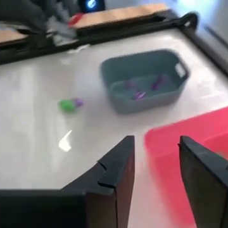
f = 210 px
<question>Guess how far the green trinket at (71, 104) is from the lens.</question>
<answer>395 mm</answer>
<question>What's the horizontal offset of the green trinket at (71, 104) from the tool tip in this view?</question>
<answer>146 mm left</answer>
